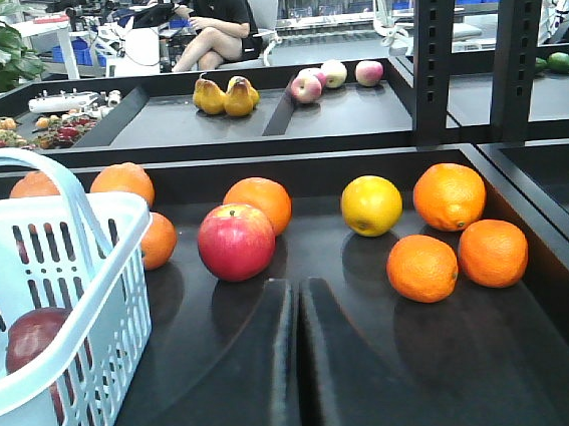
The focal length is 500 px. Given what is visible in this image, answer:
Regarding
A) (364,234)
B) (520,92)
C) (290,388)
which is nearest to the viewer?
(290,388)

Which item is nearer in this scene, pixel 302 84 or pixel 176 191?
pixel 176 191

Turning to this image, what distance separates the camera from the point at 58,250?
1.707 feet

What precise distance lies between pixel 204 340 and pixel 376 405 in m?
0.49

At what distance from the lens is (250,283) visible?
0.62 m

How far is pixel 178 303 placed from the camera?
0.60 metres

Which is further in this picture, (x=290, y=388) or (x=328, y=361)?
(x=290, y=388)

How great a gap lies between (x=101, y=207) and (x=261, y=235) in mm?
185

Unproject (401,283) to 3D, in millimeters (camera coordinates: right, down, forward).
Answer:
(125, 75, 536)

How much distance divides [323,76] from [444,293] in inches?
39.87

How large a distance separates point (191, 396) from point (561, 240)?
544 millimetres

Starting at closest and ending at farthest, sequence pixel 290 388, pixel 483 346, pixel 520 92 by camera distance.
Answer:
1. pixel 290 388
2. pixel 483 346
3. pixel 520 92

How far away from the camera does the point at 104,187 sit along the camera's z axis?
75.7cm

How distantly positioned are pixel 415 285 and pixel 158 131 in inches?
35.00

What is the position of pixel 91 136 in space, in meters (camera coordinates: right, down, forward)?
(-0.434, -0.172, 1.130)

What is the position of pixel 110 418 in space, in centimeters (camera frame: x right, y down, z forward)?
(-14.5, 17.2, 43.0)

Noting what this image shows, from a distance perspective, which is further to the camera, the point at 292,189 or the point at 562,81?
the point at 562,81

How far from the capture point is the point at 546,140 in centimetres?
78.5

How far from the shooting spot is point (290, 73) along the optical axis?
1.51 metres

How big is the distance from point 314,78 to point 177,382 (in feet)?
3.28

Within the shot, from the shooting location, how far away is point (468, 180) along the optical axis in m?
0.65

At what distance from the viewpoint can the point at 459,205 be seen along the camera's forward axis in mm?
642

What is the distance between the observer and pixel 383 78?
1487 millimetres
